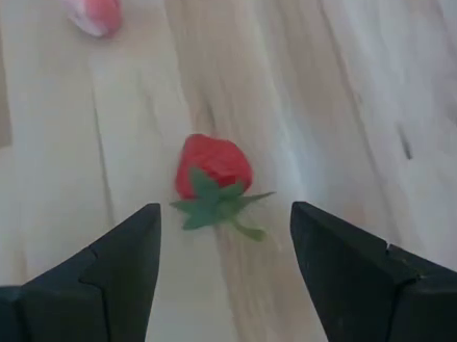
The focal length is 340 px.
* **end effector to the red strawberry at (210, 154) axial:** 2.9 cm.
